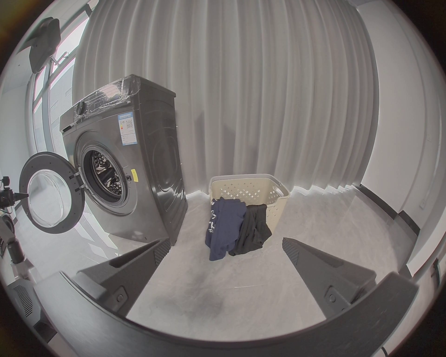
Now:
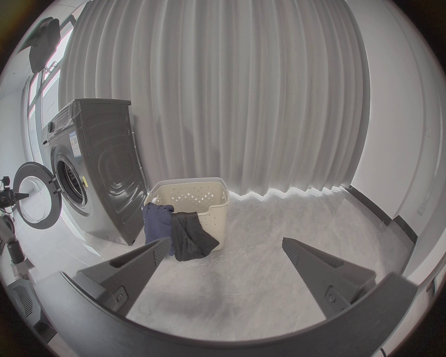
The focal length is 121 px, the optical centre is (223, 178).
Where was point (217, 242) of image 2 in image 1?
[270, 234]
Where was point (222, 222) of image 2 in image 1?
[280, 213]
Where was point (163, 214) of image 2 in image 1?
[239, 207]
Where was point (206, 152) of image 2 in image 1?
[244, 151]
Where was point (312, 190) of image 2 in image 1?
[329, 188]
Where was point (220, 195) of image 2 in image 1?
[267, 191]
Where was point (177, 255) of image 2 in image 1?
[237, 248]
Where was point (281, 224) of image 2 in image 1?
[311, 217]
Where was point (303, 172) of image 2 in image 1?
[323, 171]
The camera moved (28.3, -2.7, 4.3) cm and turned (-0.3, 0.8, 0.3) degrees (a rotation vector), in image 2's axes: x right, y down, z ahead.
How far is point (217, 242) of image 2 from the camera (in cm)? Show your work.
Match in image 1: (270, 234)
Lens distortion: too large to triangulate
Depth ≈ 57.0 cm
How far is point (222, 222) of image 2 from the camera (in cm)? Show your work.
Match in image 1: (280, 213)
Lens distortion: too large to triangulate
Depth ≈ 52.1 cm
